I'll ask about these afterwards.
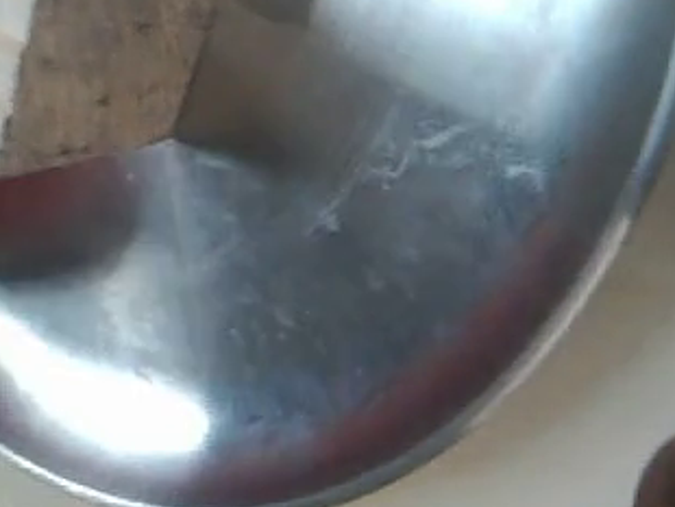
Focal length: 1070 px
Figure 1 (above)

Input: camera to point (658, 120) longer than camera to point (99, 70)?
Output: no
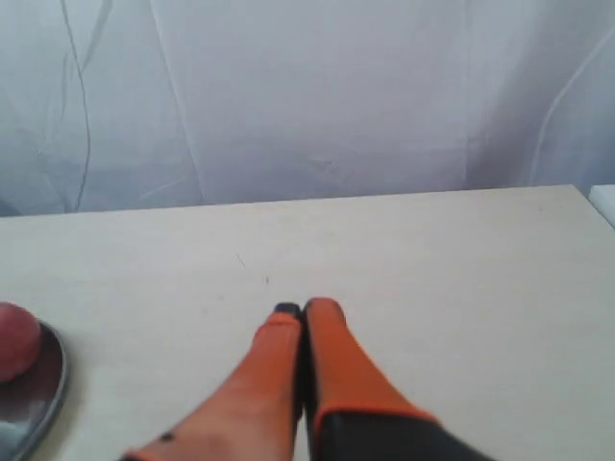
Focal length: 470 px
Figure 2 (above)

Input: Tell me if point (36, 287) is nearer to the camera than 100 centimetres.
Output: yes
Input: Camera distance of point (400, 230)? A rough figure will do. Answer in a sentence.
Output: The depth is 65 centimetres.
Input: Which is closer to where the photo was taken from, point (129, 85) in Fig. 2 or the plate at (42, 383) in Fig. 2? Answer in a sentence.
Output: The plate at (42, 383) in Fig. 2 is nearer the lens.
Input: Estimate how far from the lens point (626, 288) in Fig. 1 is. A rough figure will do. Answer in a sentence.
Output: I'd estimate 19 centimetres.
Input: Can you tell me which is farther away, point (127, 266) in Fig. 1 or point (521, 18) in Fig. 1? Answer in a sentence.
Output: The more distant is point (127, 266) in Fig. 1.
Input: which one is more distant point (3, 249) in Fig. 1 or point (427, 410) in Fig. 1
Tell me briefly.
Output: Point (3, 249) in Fig. 1, I'd say.
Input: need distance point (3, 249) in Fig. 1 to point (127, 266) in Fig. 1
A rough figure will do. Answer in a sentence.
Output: They're about 4 centimetres apart.
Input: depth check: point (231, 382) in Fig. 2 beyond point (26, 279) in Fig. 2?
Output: no
